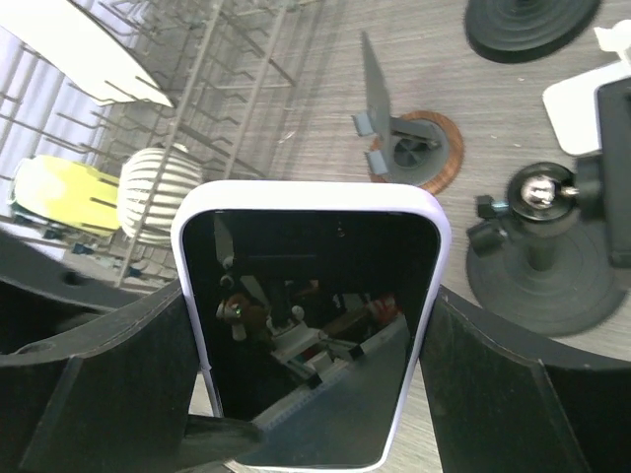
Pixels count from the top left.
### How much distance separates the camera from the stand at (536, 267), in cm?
28

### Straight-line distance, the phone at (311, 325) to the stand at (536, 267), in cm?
23

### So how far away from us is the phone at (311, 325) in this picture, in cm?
12

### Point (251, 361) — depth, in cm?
13

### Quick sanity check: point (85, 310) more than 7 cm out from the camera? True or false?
true

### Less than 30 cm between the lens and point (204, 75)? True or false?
false

